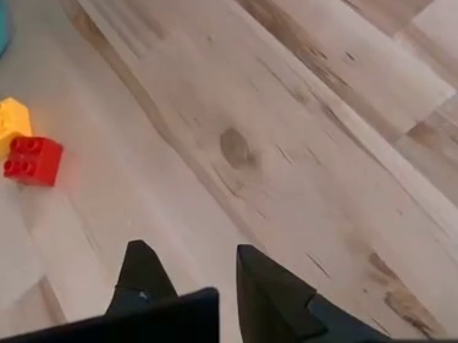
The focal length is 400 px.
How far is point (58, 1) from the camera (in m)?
0.345
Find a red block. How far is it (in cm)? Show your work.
Pixel: (32, 162)
Endpoints: (10, 154), (58, 166)
Size in the image = √((58 - 10)² + (166 - 154)²) = 49 px
Real size ≈ 3.4 cm
Distance from the camera = focal length · real size / size in the image = 400 · 3.4 / 49 = 27.8 cm
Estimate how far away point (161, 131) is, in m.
0.270
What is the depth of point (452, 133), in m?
0.205
